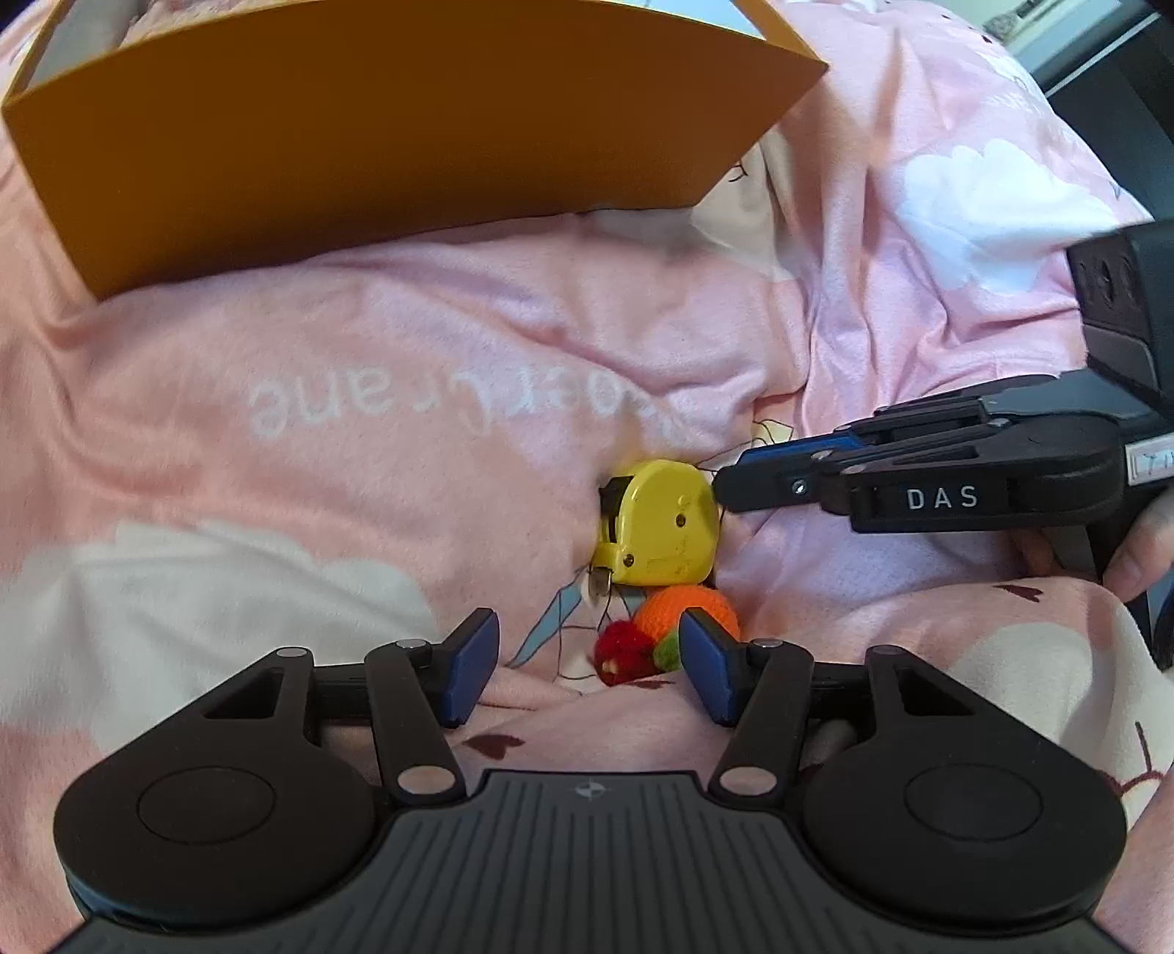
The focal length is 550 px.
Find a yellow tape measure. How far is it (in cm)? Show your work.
Pixel: (660, 524)
Opposite edges: (650, 589), (666, 460)
Span in the image = sqrt((666 - 650)^2 + (589 - 460)^2) = 130 px
Real span: about 4.5 cm
Distance = focal length * real span / span in the image = 550 * 4.5 / 130 = 19.0 cm
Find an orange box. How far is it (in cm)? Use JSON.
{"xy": [381, 139], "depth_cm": 13.7}
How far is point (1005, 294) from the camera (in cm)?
22.6
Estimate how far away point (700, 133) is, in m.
0.194
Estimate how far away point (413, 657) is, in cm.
9.5
